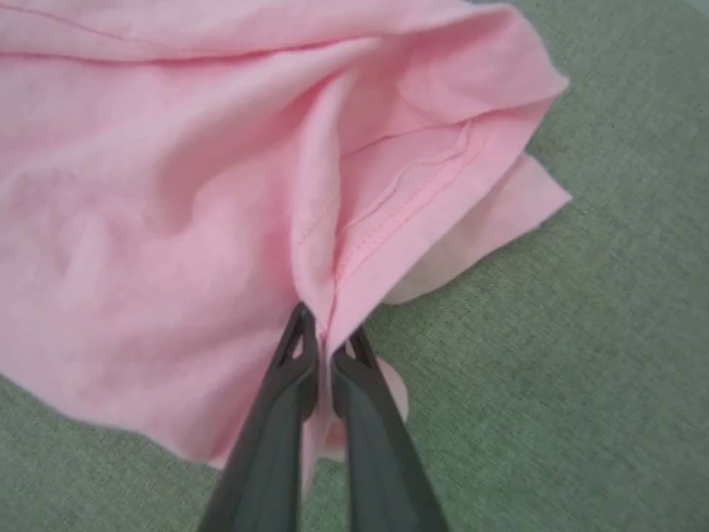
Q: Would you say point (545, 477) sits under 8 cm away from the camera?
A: no
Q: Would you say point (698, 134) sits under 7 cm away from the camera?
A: no
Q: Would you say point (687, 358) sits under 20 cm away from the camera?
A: yes
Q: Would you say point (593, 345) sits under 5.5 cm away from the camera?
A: no
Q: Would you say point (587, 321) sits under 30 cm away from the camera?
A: yes
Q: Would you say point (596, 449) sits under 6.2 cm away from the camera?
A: no
